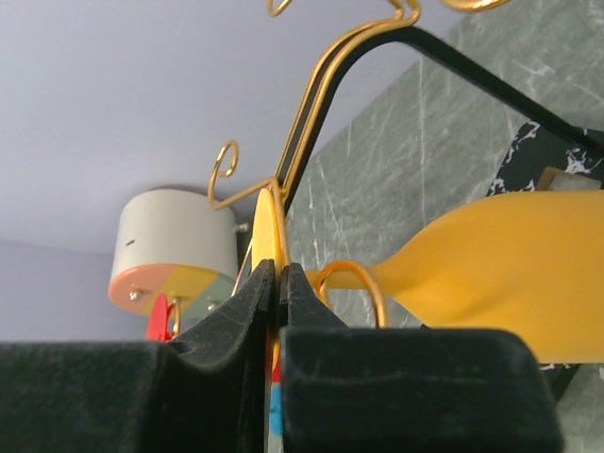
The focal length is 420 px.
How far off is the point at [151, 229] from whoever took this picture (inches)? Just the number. 29.3
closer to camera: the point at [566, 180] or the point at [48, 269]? point at [566, 180]
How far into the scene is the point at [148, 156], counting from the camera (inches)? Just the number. 28.3
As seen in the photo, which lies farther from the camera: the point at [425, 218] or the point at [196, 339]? point at [425, 218]
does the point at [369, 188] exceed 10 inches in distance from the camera yes
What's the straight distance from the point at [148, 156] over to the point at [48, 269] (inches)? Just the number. 17.1
